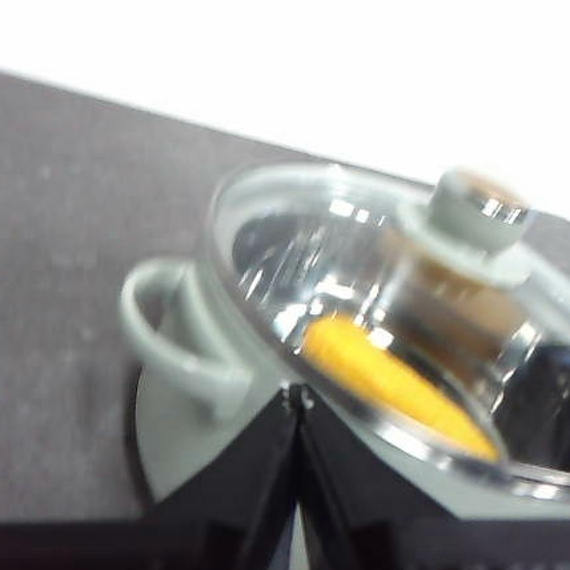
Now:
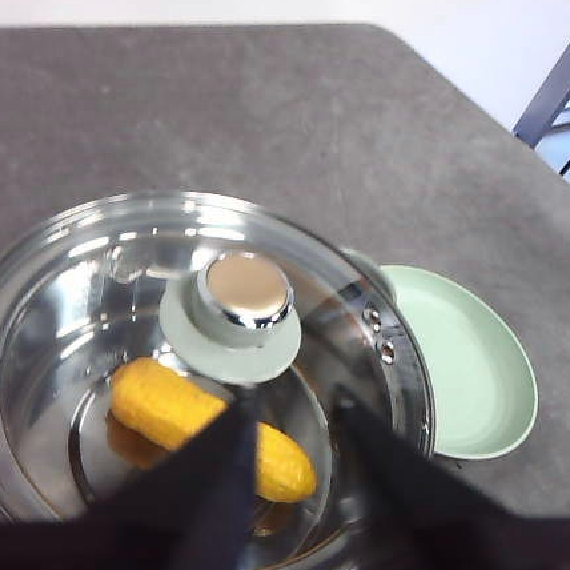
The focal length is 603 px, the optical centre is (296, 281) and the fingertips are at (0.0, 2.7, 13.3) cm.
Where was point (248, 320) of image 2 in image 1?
[492, 209]
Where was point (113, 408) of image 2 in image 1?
[307, 342]
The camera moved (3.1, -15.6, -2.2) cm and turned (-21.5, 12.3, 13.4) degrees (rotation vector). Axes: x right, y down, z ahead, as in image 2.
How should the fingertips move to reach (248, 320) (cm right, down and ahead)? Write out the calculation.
Match in image 1: (492, 209)
Lens distortion: small
Without the rotation = (492, 209) rotated by (21.5, -12.3, -13.4) degrees = (321, -68)
Parallax in y = -68 - 320 = -388 px
Pixels from centre = -68 - 281 = -349 px
Depth = (focal length · move down - pixels from centre · move ahead) / parallax = (603 · (-15.6) - (-349) · (-2.2)) / (-388) = (-9406.8 - 767.8) / (-388) = -10174.6 / (-388) = 26.2 cm
Right of the camera = (x - centre x) · depth / focal length = (248 - 296) · 26.2 / 603 = -2.1 cm
Down from the camera = (y - centre y) · depth / focal length = (320 - 281) · 26.2 / 603 = 1.7 cm
Offset = (right, down, depth) - fingertips = (-2.1, 1.7, 26.2) - (0.0, 2.7, 13.3) = (-2.1, -1.0, 12.9) cm
Between the fingers? no
